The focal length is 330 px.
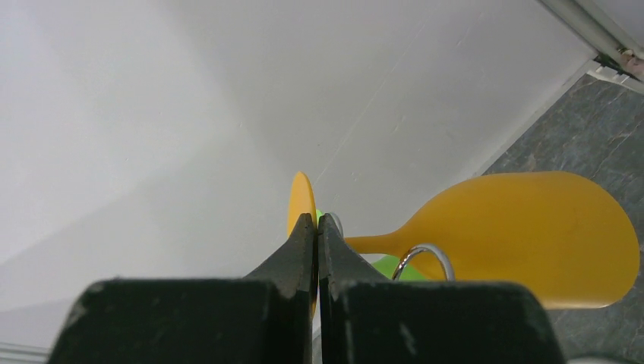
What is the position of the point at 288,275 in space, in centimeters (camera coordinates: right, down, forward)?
(-0.8, 2.3, 8.0)

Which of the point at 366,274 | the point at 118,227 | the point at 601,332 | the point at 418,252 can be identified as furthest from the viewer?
the point at 118,227

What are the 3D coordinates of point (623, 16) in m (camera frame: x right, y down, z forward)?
(0.362, -0.199, 0.391)

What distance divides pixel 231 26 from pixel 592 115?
1.592ft

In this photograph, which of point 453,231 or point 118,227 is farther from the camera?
point 118,227

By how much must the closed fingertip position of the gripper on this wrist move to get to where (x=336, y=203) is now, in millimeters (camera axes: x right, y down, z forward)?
(31, 22, 467)

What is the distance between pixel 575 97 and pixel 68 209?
2.739ft

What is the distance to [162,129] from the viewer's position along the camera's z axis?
1.633 ft

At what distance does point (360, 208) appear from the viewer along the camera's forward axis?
0.629 meters

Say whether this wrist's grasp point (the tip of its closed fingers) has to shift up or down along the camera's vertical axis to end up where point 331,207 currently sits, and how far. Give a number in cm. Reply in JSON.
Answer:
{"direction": "down", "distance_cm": 2.9}

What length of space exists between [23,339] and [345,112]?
3.214ft

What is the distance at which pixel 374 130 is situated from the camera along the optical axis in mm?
525

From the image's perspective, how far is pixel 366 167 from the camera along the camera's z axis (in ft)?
1.868

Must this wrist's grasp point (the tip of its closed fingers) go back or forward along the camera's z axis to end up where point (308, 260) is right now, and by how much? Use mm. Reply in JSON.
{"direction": "back", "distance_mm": 56}

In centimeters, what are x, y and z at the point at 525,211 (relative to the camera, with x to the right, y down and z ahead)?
(10.3, 1.4, 16.3)

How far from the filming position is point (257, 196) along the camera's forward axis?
593 mm

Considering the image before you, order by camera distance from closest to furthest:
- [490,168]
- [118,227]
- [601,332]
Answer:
1. [601,332]
2. [490,168]
3. [118,227]

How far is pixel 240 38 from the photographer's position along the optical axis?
0.425 m

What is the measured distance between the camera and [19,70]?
16.95 inches

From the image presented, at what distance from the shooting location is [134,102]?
46.9 centimetres

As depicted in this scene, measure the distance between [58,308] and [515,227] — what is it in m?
0.957

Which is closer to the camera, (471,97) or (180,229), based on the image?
(471,97)

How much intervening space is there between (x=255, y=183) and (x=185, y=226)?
174 millimetres

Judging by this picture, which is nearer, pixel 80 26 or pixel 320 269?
pixel 320 269

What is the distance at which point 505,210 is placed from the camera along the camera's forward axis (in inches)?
6.48

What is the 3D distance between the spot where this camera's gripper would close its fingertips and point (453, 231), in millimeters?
72

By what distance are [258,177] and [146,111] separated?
0.649 ft
